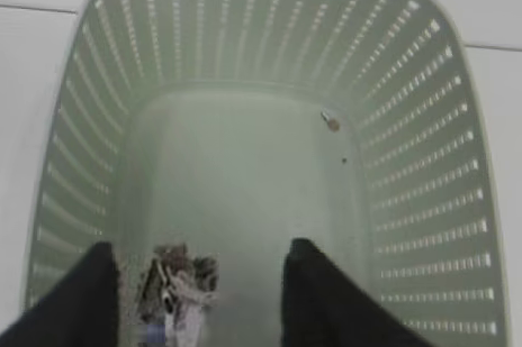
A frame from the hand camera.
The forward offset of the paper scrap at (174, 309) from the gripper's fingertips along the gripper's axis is 11 cm.
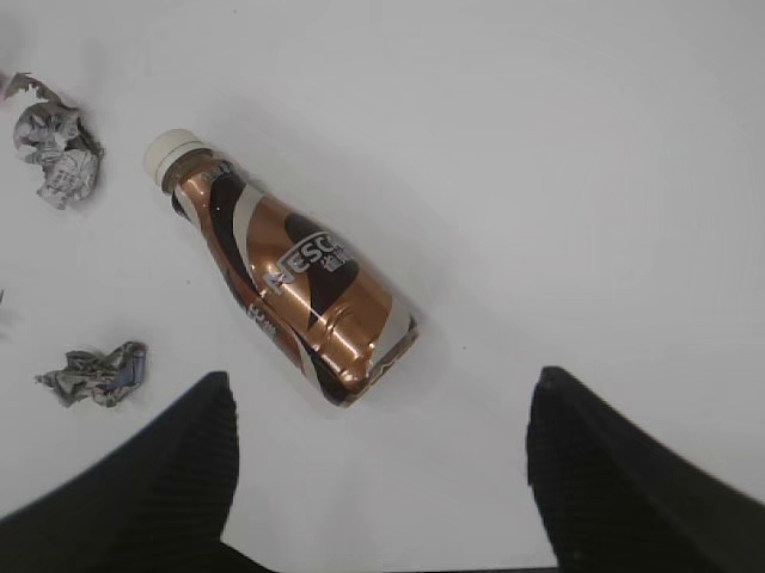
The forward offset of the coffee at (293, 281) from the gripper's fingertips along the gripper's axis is 14 cm.
